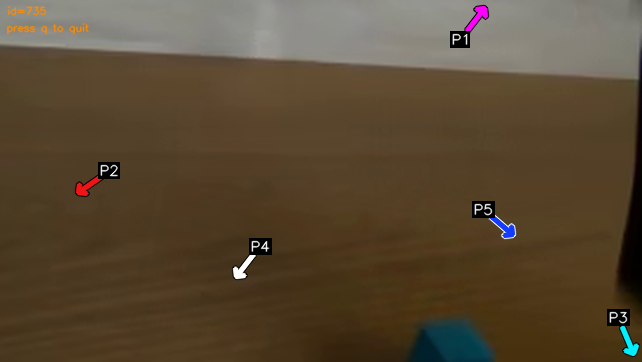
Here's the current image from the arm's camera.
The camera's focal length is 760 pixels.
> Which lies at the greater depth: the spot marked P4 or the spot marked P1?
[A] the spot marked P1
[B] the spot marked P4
A
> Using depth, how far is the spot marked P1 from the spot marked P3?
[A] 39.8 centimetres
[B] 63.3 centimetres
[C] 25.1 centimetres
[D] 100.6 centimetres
A
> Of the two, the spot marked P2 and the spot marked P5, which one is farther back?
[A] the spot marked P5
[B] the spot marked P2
A
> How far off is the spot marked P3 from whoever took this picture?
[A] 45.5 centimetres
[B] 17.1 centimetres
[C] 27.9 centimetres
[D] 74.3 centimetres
A
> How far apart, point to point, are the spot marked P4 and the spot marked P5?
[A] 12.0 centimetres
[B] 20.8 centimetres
B
